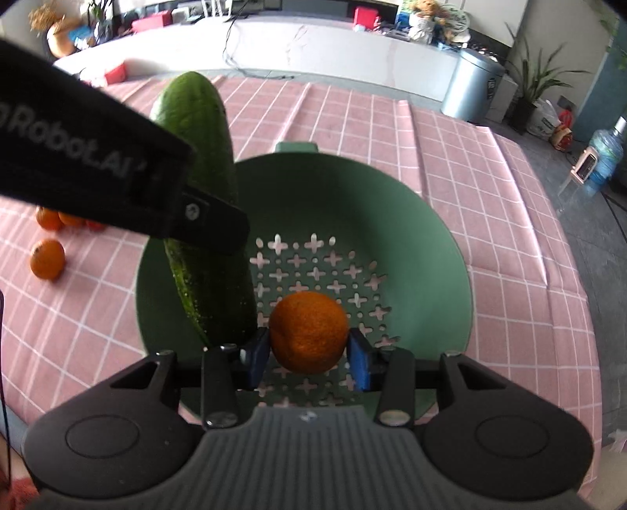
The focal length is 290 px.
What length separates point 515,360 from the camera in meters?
0.211

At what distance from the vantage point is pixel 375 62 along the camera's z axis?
1.276 meters

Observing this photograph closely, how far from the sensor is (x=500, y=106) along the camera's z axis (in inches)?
50.07

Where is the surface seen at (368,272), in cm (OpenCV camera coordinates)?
(4.9, 0.6, 24.2)

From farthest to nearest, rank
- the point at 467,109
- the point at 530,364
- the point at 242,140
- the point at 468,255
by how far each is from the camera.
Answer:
1. the point at 467,109
2. the point at 242,140
3. the point at 468,255
4. the point at 530,364

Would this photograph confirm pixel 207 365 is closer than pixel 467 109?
Yes

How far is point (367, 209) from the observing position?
22.0 centimetres

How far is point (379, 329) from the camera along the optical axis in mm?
221

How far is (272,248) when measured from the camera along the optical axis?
0.821 feet

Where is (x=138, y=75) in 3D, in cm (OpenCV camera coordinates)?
(-113.3, -124.7, 140.0)

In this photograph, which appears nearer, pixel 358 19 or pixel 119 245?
pixel 119 245

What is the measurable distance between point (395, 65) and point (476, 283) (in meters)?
1.510

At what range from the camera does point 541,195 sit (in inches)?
13.99

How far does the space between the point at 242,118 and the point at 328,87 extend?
0.584ft

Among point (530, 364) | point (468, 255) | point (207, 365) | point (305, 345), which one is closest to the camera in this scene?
point (207, 365)

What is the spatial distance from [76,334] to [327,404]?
22.2 cm

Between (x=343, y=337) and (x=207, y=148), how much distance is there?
0.098 metres

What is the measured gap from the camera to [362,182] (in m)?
0.209

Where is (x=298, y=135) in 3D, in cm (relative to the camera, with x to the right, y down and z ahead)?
(-1.4, -16.5, 35.3)

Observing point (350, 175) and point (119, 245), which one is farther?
point (119, 245)

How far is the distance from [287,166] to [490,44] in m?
1.918

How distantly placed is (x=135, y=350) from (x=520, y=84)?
2.107 metres

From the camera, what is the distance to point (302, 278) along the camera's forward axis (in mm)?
242
